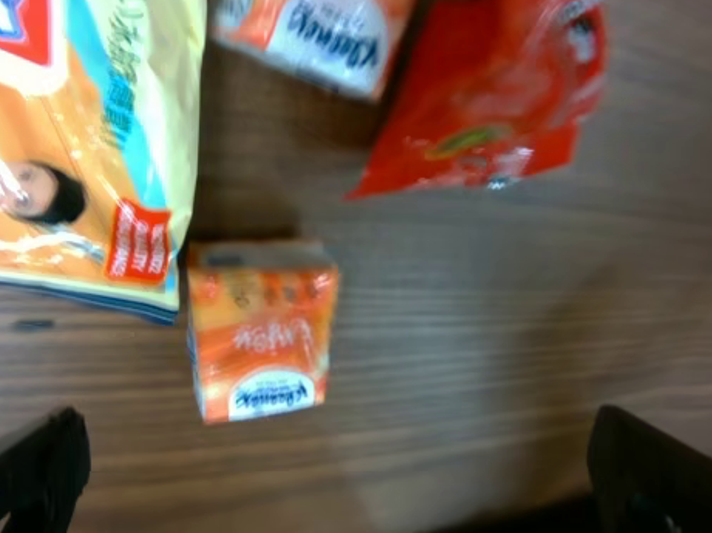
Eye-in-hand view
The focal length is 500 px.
Prompt: What is the distance between the camera and the orange packet at (318, 25)?
Response: That's 134 millimetres.

Prompt: What would you say the width of the orange carton at (264, 285) is?
Response: The orange carton at (264, 285): about 52 millimetres.

Prompt: Estimate how far from the lens the orange carton at (264, 285) is.
Response: That's 174 millimetres.

